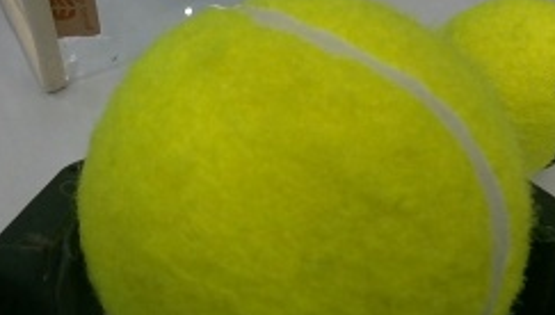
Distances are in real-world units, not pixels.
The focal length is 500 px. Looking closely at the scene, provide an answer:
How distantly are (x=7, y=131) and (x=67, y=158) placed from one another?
32 mm

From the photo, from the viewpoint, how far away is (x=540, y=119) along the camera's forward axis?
163 millimetres

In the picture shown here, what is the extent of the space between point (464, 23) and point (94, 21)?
0.463 ft

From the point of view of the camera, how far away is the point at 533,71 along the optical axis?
16.1 centimetres

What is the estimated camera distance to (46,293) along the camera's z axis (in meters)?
0.065

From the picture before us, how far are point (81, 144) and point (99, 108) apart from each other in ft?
0.065

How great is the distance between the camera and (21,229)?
0.069 metres

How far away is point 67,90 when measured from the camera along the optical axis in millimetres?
221

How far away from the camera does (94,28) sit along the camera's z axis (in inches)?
7.91

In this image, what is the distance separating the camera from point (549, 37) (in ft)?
0.533

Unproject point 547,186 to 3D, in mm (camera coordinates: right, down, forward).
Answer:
(109, 12, 210)

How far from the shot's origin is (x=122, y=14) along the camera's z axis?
0.814ft

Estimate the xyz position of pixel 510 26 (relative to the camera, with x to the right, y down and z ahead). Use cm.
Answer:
(7.5, -4.3, 16.6)
